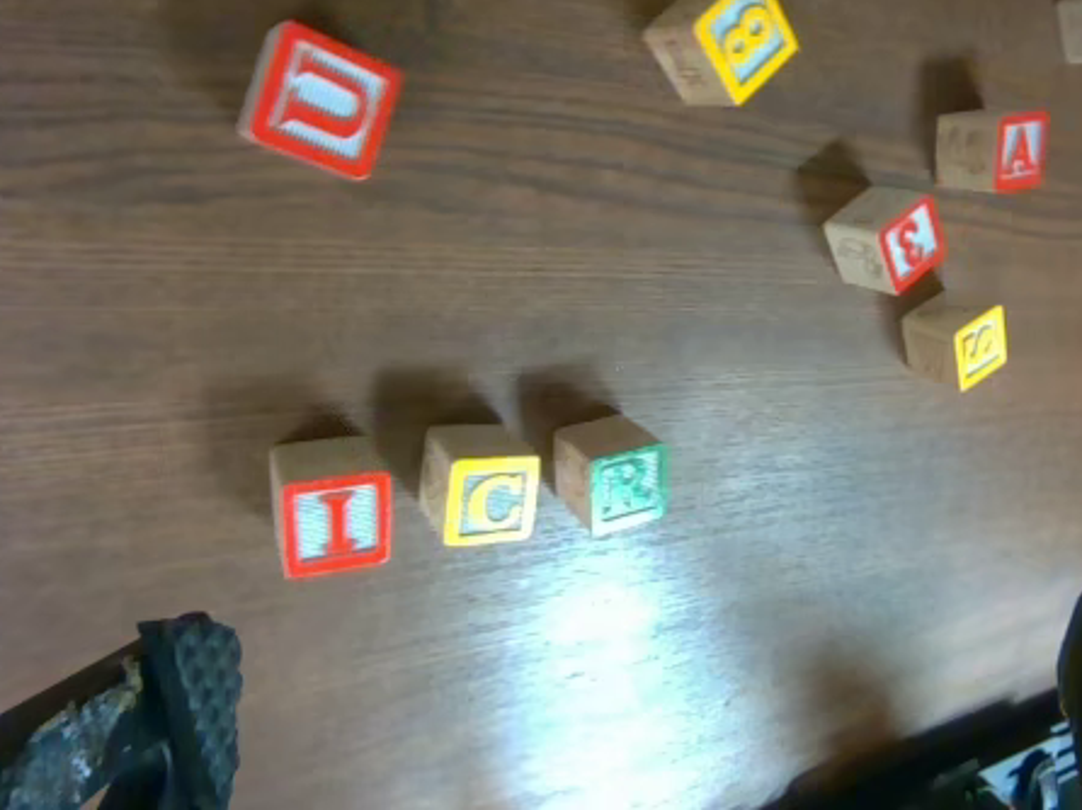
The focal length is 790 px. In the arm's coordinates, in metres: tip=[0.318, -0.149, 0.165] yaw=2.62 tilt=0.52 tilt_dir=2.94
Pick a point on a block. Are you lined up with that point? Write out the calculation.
Block: at (323, 90)
Spot straight below the gripper: (349, 329)
Error right in the image ~ -0.006 m
Error up in the image ~ 0.069 m
Image right, in the arm's axes = (cos(yaw), sin(yaw)) = (cos(2.62), sin(2.62)) = (-0.867, 0.498)
Image up, in the arm's axes = (-sin(yaw), cos(yaw)) = (-0.498, -0.867)
Move = error right * image right + error up * image up = -0.006 * (-0.867, 0.498) + 0.069 * (-0.498, -0.867) = (-0.029, -0.063) m
Goal = tip + move = (0.318, -0.149) + (-0.029, -0.063) = (0.289, -0.212) m
Length of the move = sqrt((-0.029)**2 + (-0.063)**2) = 0.069 m
Lined up (within 0.02 m)? 0.069 >= 0.02, so no
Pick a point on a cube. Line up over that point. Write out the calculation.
Cube: at (328, 478)
Spot straight below the gripper: (349, 329)
Error right in the image ~ -0.014 m
Error up in the image ~ -0.036 m
Image right, in the arm's axes = (cos(yaw), sin(yaw)) = (cos(2.62), sin(2.62)) = (-0.867, 0.498)
Image up, in the arm's axes = (-sin(yaw), cos(yaw)) = (-0.498, -0.867)
Move = error right * image right + error up * image up = -0.014 * (-0.867, 0.498) + (-0.036) * (-0.498, -0.867) = (0.030, 0.024) m
Goal = tip + move = (0.318, -0.149) + (0.030, 0.024) = (0.348, -0.125) m
Length of the move = sqrt(0.030**2 + 0.024**2) = 0.038 m
Lined up before the move (within 0.02 m)? 0.038 >= 0.02, so no
